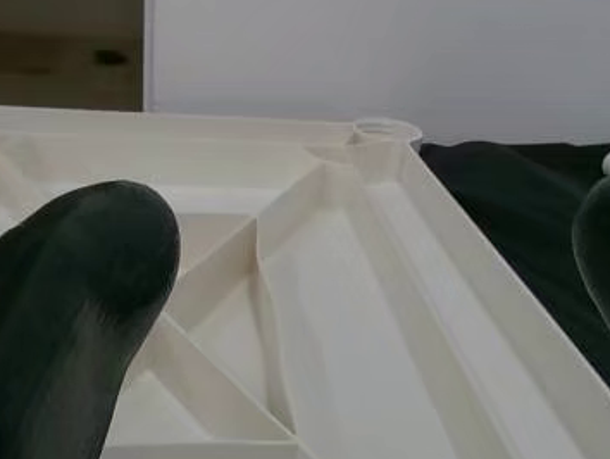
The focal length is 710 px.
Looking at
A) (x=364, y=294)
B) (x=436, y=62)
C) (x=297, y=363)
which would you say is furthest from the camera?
(x=436, y=62)

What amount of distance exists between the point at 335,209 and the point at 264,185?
0.06 m

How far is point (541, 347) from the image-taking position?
0.30m

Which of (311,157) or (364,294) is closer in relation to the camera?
(364,294)

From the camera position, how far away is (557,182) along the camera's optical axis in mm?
536

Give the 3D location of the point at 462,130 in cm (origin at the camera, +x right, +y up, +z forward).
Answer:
(13.9, 8.7, 60.9)

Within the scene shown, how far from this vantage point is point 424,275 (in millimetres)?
349

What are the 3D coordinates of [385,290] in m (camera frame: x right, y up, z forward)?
(0.041, -0.030, 0.359)

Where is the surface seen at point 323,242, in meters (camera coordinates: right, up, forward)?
(0.011, -0.007, 0.405)

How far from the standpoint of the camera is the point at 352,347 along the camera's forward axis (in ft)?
1.04

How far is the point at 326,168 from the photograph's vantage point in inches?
18.01

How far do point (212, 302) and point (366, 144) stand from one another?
214 millimetres

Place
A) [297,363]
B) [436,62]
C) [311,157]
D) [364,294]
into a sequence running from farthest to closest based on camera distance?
1. [436,62]
2. [311,157]
3. [364,294]
4. [297,363]

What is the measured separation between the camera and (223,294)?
0.33 metres

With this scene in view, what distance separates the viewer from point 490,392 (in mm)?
273

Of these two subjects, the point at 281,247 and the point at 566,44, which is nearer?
the point at 281,247

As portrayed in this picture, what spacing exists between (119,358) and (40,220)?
20mm

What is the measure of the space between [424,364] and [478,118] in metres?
0.35

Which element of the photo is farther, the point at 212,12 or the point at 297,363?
the point at 212,12

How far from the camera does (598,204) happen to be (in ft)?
0.31

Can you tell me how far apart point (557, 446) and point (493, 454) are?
2.5 centimetres

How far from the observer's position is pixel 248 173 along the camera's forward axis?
47.4 cm

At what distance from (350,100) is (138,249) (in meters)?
0.50
